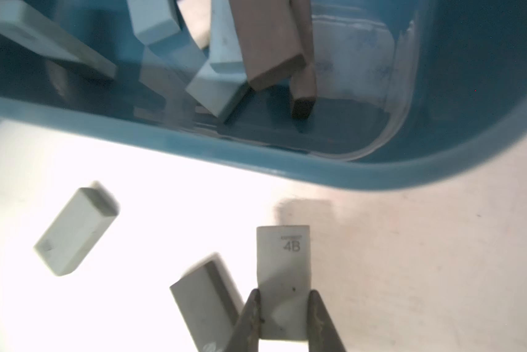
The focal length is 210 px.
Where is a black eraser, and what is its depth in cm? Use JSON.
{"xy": [271, 49], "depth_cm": 8.6}
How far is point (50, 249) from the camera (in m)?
0.122
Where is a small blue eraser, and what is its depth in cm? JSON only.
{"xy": [154, 19], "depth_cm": 11.9}
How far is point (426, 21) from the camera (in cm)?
10.8
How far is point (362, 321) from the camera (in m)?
0.107
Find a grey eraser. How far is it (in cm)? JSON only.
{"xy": [82, 221], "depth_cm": 12.2}
